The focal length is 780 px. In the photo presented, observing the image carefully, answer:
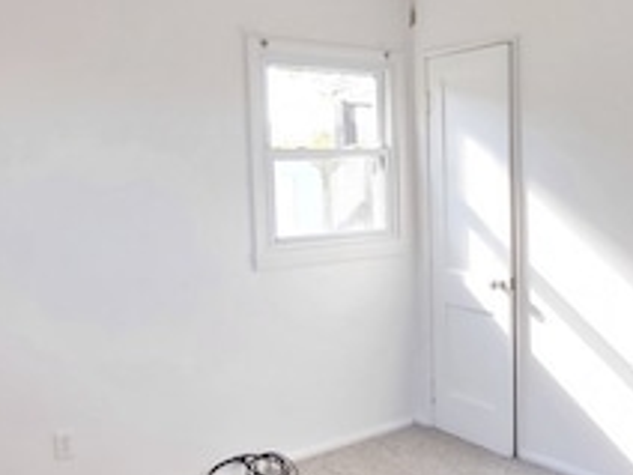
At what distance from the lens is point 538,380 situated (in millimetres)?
3603

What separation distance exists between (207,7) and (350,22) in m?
0.76

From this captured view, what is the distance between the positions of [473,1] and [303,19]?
0.83 m

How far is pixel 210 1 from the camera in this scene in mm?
3613

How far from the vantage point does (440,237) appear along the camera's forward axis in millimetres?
4090

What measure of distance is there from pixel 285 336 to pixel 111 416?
858 millimetres

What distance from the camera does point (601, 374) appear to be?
3.29 m

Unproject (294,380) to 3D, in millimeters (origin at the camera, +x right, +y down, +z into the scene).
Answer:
(-75, 710, 3956)

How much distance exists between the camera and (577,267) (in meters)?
3.34

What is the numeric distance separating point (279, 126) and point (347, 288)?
2.92ft

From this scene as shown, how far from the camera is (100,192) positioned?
341 cm

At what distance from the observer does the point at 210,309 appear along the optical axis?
371cm

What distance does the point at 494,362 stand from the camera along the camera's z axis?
383 cm

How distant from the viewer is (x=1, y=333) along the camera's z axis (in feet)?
10.6

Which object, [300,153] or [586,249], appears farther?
[300,153]

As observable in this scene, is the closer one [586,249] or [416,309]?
[586,249]

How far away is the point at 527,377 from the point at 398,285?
911mm

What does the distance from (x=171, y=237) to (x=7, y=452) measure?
1.04 m

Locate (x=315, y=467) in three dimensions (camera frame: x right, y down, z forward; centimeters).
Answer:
(3, 111, 384)

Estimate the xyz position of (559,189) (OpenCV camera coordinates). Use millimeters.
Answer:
(1109, -216, 3380)

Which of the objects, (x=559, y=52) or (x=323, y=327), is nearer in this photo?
(x=559, y=52)
